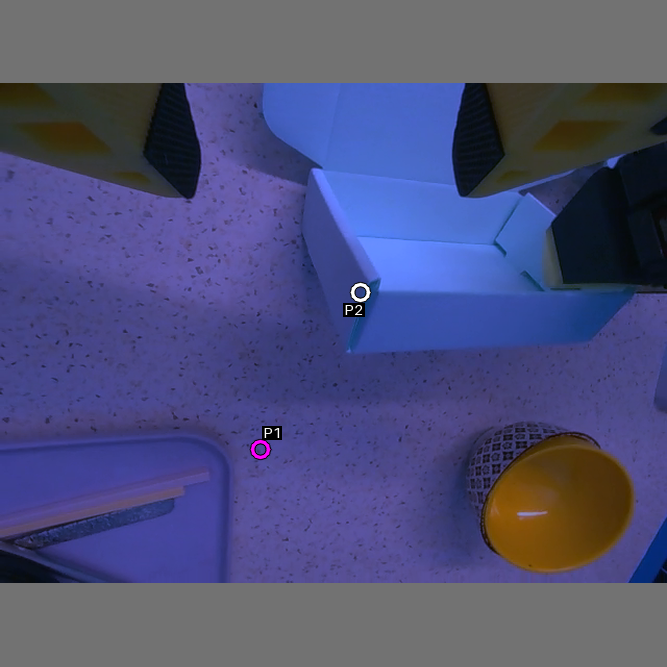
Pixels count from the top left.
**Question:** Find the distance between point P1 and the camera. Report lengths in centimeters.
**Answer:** Approximately 28.9 centimetres.

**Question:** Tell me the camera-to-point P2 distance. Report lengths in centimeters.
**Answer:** Approximately 16.8 centimetres.

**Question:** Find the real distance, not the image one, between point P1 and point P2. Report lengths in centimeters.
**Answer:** Approximately 16.9 centimetres.

